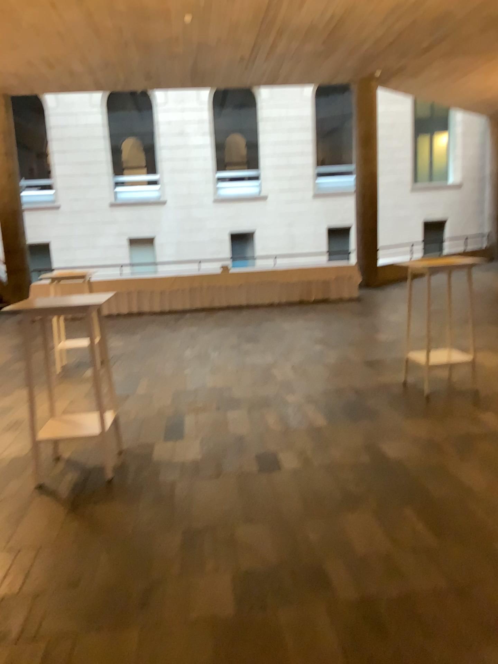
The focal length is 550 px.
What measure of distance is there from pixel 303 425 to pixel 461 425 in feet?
4.05

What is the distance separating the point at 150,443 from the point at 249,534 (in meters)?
1.57

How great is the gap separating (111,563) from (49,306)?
167 cm

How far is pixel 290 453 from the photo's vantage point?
12.9 feet

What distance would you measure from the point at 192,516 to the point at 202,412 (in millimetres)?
1836

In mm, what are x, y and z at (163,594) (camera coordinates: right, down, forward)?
(-377, 1200, 2455)

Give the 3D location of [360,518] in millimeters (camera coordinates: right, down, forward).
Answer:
(616, 1061, 3012)

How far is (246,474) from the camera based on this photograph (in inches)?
143

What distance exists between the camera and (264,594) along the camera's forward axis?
7.94 feet

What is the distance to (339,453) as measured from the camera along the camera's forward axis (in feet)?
12.8

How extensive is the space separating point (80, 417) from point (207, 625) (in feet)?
6.86

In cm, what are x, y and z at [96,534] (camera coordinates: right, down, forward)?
(-83, 114, 300)

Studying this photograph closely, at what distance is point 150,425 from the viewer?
467 cm

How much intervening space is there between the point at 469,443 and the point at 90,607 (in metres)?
2.79

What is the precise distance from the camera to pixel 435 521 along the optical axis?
296 cm

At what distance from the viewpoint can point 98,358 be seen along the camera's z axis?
3750mm

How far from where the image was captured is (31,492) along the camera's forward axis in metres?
3.55

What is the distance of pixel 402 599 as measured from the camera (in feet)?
7.71
